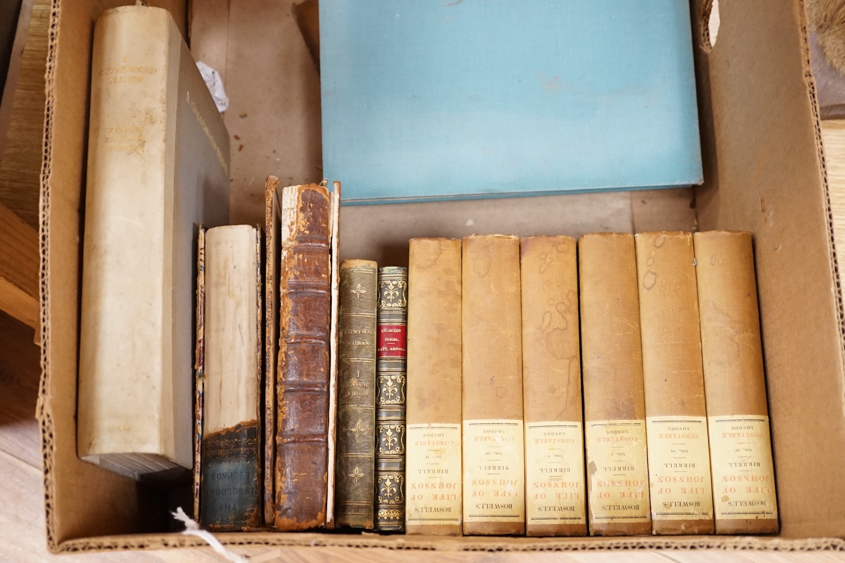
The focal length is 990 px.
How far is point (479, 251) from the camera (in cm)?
59.5
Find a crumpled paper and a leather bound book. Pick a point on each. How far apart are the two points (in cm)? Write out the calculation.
Crumpled paper: pixel (214, 85), depth ≈ 71.7 cm
Leather bound book: pixel (303, 359), depth ≈ 55.7 cm
Gap across the image ≈ 20.4 cm
Depth gap = 71.7 − 55.7 = 16.0 cm
Total distance = √(gap across the image² + depth gap²) = √(20.4² + 16.0²) = 25.9 cm
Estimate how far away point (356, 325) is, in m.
0.59
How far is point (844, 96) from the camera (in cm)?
69.3
